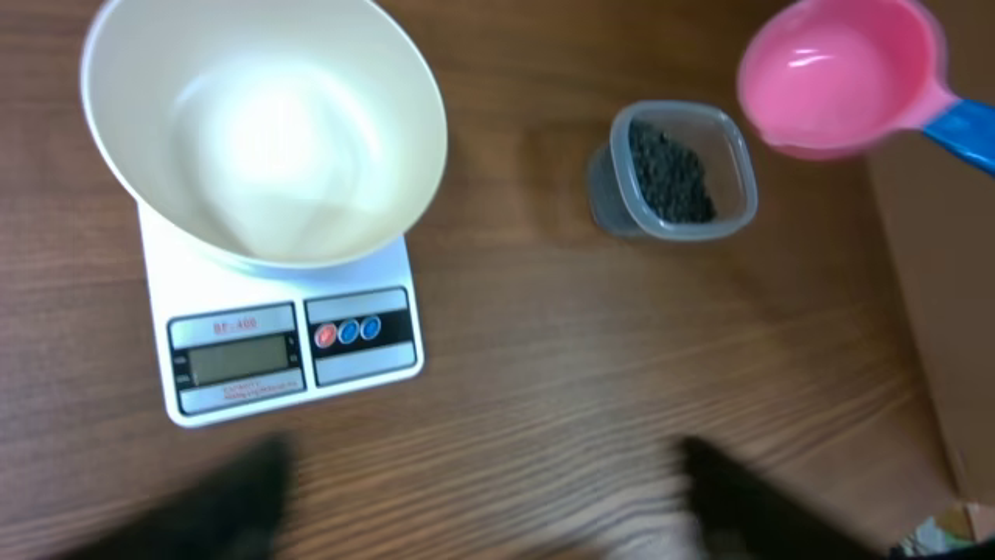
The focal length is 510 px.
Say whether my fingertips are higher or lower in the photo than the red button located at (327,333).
Lower.
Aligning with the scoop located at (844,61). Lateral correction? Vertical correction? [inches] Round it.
Right: 6 inches, then up: 2 inches.
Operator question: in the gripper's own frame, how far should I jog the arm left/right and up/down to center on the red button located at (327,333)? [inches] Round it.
Left: 4 inches, then down: 4 inches.
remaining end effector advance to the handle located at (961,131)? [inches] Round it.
5 inches.
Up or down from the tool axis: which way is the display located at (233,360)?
Down.
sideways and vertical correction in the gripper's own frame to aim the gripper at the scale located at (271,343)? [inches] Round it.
Left: 5 inches, then down: 4 inches.
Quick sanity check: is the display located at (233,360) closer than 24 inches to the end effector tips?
Yep.
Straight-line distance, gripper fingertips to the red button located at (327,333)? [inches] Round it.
10 inches.
